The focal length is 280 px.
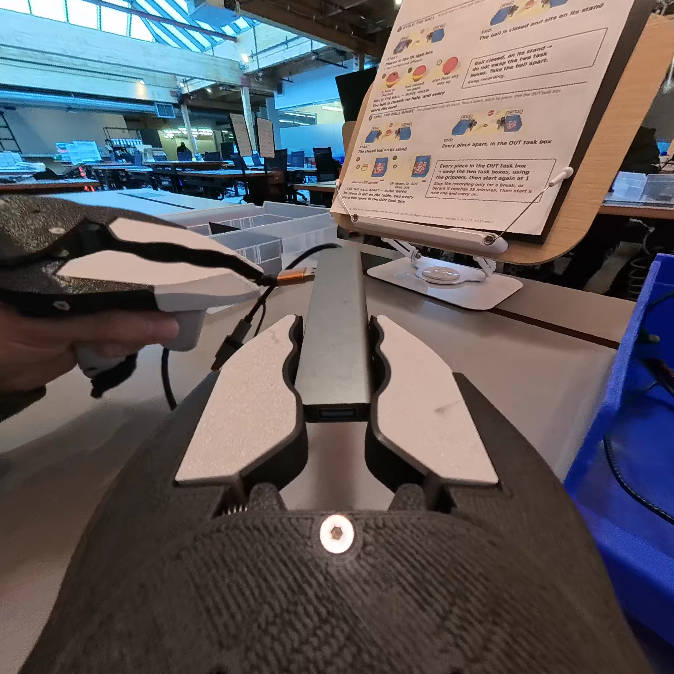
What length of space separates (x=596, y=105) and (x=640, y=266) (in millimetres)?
1298

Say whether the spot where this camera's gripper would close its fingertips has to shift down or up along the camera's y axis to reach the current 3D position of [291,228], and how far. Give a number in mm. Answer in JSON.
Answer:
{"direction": "up", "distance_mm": 158}

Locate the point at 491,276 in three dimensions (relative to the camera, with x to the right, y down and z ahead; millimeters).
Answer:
(270, -106, 494)

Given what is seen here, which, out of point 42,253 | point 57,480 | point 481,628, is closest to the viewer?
point 481,628

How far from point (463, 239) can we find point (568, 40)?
0.214 meters

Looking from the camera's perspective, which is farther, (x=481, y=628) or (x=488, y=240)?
(x=488, y=240)

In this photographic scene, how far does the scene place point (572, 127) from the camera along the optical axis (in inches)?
11.17

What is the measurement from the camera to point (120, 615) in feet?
0.135

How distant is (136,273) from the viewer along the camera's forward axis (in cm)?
14.5

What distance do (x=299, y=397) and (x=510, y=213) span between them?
337 mm

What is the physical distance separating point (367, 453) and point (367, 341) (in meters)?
0.048

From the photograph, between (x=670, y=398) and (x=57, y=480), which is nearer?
(x=57, y=480)

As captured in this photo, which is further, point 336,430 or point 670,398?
point 670,398

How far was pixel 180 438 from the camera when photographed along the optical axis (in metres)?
0.071

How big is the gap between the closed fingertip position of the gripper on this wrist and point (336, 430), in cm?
11.0

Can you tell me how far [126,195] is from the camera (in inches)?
50.87

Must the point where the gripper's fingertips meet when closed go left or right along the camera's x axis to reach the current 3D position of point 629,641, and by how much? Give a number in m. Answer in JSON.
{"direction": "right", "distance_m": 0.043}

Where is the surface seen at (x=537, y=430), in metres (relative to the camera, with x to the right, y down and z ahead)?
(0.155, 0.072, 0.219)

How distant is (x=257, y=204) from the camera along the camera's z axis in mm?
3564

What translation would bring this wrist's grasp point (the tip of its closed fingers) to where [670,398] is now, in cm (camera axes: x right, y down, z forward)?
(28.6, 6.1, 9.8)

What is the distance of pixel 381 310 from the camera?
1.293 feet

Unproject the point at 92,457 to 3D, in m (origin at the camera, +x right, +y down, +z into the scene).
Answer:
(-0.173, 0.085, 0.200)

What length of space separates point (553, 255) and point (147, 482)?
1.207ft

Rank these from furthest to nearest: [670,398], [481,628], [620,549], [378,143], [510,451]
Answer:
[378,143], [670,398], [620,549], [510,451], [481,628]

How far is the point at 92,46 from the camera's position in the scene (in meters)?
4.826

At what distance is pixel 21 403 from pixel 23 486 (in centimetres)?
5.9

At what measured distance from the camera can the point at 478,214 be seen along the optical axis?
325 mm
